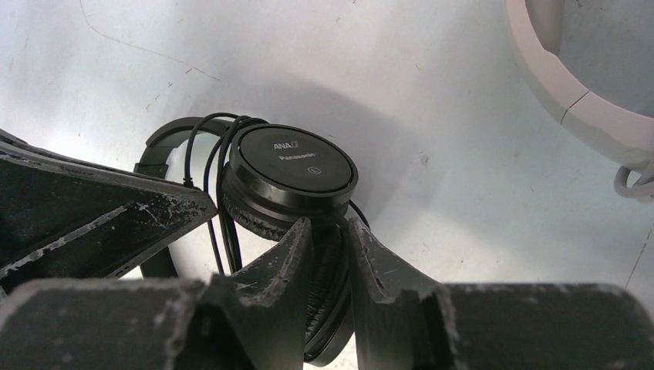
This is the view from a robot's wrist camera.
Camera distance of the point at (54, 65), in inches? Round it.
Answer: 11 in
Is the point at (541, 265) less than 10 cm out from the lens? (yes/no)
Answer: No
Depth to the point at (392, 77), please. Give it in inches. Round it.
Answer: 8 in
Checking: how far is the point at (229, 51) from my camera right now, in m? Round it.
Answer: 0.23 m
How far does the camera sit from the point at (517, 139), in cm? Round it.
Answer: 17 cm
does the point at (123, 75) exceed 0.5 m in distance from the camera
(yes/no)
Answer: No
